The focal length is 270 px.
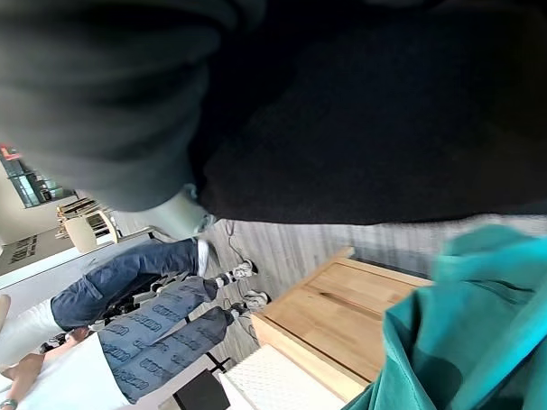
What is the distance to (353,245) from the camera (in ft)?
3.31

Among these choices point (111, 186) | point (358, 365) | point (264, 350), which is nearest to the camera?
point (111, 186)

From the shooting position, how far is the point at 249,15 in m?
0.06

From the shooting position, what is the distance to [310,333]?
2.244ft

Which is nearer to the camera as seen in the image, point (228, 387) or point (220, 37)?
point (220, 37)

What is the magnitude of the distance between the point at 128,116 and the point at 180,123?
0.045ft

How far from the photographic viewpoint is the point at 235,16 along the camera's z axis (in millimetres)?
62

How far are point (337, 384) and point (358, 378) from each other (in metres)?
0.06

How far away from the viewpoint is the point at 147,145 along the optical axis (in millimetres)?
75

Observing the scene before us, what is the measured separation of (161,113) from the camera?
69 mm

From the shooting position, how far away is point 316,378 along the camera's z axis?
0.63 meters

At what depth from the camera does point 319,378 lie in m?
0.62

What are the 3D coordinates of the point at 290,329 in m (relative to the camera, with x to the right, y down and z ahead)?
(0.045, 0.335, 0.722)

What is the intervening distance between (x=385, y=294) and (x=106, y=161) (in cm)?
79.6

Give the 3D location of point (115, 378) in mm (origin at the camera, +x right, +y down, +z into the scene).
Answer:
(-706, 778, 1187)

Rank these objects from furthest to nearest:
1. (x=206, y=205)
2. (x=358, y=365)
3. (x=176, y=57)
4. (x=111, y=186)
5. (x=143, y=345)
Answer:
1. (x=143, y=345)
2. (x=358, y=365)
3. (x=206, y=205)
4. (x=111, y=186)
5. (x=176, y=57)

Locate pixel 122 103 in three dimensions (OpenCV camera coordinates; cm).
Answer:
(-3.4, -2.3, 6.3)

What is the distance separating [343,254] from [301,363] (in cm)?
42.7

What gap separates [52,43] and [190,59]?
0.03 m

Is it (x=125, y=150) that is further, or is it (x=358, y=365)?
(x=358, y=365)

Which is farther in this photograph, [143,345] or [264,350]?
[143,345]

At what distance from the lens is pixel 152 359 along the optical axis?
1.28 meters

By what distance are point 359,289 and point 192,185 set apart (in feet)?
2.55
